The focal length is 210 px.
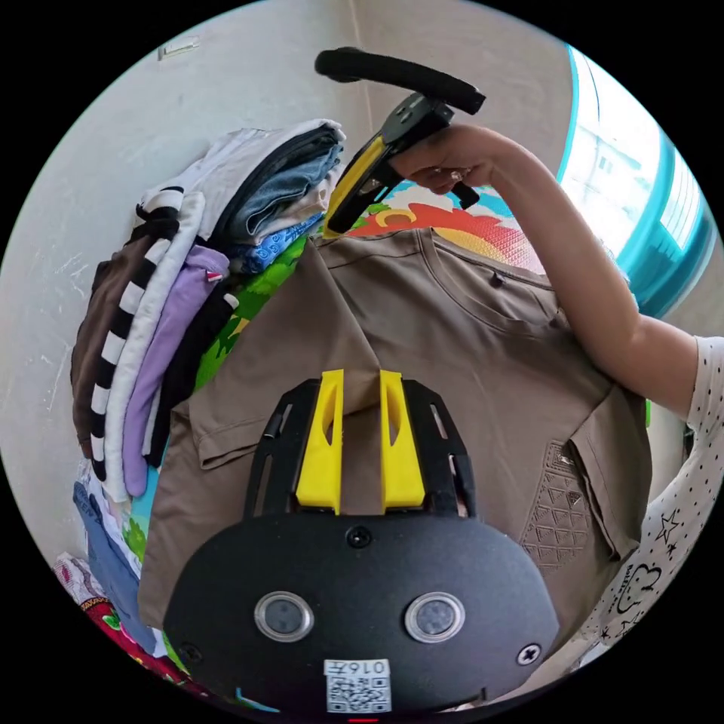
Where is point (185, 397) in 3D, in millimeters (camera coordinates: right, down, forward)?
(-252, 40, 234)

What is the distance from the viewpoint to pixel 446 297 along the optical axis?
250 mm

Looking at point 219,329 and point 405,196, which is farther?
point 405,196

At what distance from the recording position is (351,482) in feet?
0.601

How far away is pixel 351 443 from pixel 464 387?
0.127m

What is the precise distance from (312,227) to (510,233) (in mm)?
396

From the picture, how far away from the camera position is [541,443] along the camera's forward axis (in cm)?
17.0

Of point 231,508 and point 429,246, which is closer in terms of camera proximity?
point 231,508

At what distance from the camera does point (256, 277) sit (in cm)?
33.4

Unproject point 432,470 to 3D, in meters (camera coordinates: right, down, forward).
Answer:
(0.024, 0.036, 0.068)

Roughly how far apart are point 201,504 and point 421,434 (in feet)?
0.926

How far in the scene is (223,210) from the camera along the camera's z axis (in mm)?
222

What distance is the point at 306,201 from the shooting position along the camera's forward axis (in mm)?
301

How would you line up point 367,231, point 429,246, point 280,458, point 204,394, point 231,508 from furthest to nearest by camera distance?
1. point 367,231
2. point 429,246
3. point 204,394
4. point 231,508
5. point 280,458

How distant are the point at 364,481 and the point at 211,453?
18.0 cm

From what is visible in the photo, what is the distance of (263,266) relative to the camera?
1.038 feet

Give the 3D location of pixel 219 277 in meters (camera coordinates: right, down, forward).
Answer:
(-0.200, -0.126, 0.237)

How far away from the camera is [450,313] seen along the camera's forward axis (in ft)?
0.789

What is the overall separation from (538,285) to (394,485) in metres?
0.357

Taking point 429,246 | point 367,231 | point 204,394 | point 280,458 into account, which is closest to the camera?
point 280,458

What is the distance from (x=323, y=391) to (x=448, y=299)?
0.711 ft

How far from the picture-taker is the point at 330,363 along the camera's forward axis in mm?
226

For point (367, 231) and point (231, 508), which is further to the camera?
point (367, 231)
